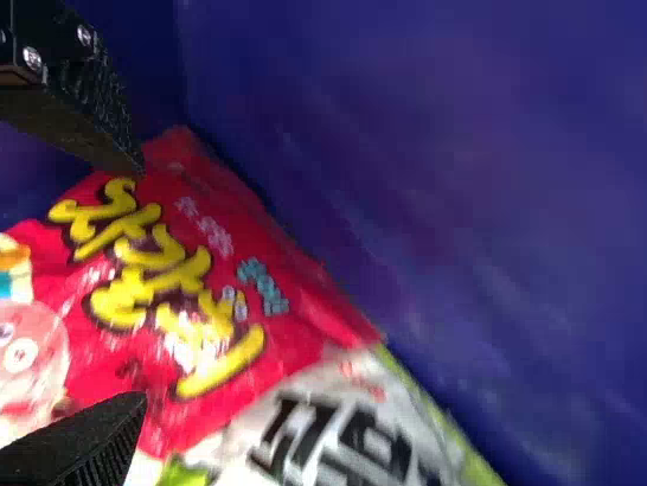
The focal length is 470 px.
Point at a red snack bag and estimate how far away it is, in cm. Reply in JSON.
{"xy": [187, 302], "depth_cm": 22.5}
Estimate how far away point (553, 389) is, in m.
0.197
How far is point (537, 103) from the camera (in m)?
0.129
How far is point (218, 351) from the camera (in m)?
0.224
